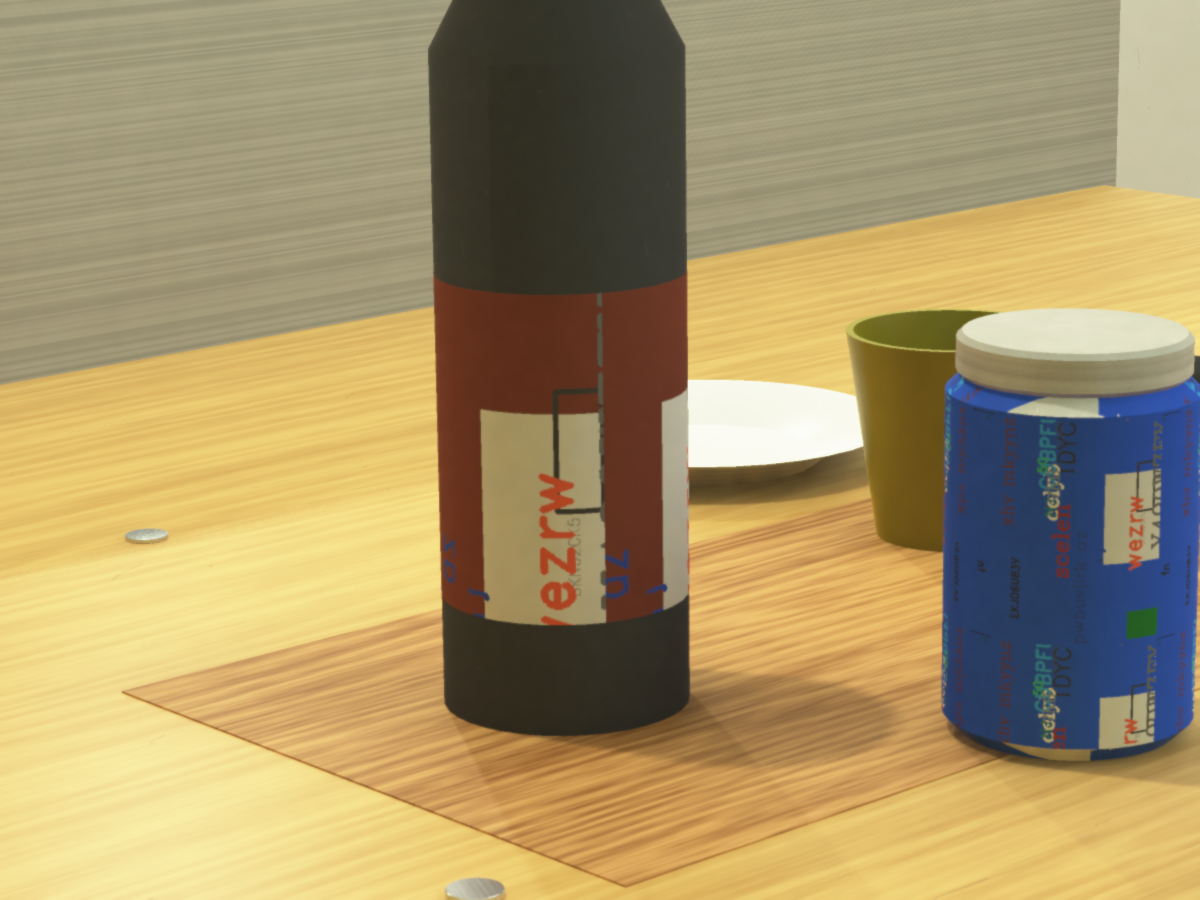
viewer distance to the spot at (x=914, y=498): 53.9 inches.
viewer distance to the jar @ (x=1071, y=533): 43.0 inches.
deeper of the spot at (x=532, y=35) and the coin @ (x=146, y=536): The coin @ (x=146, y=536).
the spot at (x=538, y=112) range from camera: 43.2 inches.
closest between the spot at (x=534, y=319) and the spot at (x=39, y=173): The spot at (x=534, y=319).
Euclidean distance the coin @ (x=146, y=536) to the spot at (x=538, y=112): 15.1 inches.
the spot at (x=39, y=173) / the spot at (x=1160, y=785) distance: 31.9 inches.
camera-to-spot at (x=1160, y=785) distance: 43.1 inches.
